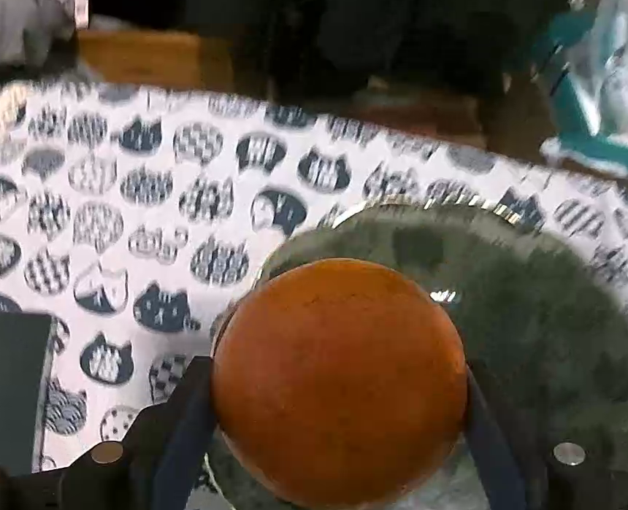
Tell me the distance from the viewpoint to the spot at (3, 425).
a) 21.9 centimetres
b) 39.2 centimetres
a

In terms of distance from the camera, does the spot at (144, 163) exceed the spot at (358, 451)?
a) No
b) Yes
b

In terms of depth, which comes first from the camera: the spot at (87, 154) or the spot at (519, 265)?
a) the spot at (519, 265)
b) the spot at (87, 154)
a

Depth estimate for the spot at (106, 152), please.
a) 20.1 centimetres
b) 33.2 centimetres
b

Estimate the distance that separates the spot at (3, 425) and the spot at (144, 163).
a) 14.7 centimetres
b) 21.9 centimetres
b

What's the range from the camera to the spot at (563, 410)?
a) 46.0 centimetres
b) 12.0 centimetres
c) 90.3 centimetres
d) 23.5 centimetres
d

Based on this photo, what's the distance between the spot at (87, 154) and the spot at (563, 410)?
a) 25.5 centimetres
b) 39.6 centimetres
b

